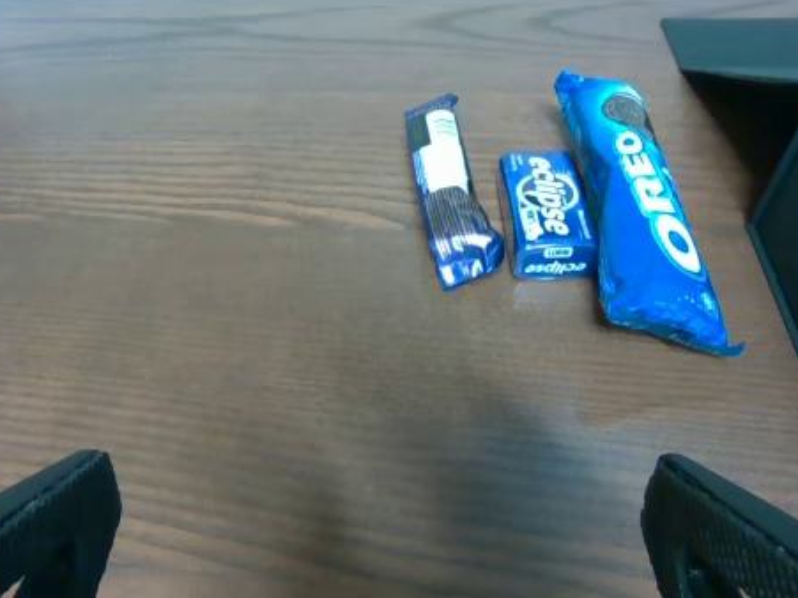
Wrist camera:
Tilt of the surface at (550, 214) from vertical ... 89°
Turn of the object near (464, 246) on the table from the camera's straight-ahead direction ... 5°
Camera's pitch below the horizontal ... 50°
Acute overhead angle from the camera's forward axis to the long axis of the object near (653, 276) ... 1°
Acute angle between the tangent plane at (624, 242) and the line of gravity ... 54°
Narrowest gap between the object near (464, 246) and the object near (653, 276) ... 1.6 inches
